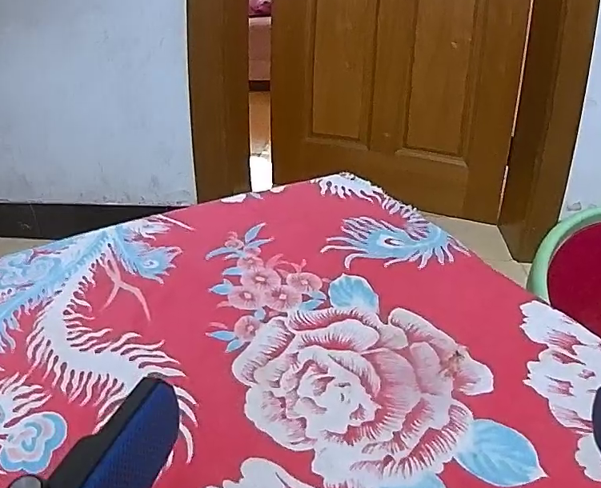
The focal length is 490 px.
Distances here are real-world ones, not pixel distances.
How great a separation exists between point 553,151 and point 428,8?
0.544 meters

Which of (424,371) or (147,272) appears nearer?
(424,371)

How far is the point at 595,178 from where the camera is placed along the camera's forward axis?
45.27 inches

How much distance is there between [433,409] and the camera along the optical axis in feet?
0.662

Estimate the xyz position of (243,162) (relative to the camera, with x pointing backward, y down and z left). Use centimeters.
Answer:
(-142.1, -23.4, 16.9)

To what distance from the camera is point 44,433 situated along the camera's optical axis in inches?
7.48

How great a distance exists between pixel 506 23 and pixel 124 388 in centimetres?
134.0

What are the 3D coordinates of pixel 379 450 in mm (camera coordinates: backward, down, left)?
(-184, 84, -30)

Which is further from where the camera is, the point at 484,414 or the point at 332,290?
the point at 332,290

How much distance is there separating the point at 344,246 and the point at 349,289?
48 millimetres

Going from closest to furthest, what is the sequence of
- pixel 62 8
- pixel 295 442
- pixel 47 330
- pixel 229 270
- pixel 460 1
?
pixel 295 442 → pixel 47 330 → pixel 229 270 → pixel 62 8 → pixel 460 1

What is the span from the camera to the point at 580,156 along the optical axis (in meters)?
1.124

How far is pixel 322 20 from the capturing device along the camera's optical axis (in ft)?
4.613

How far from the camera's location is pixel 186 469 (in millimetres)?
179

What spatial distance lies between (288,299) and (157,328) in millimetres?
75

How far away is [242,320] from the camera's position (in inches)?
10.25

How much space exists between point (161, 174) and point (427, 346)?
1.177 metres

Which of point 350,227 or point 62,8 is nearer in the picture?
point 350,227

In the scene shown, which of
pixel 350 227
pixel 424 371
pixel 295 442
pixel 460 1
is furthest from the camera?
pixel 460 1

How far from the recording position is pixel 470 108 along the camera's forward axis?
134.2cm

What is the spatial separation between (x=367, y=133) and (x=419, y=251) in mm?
1263

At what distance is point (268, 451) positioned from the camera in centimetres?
18.7

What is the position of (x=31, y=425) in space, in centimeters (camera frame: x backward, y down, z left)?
(-19.3, 8.2, 12.8)
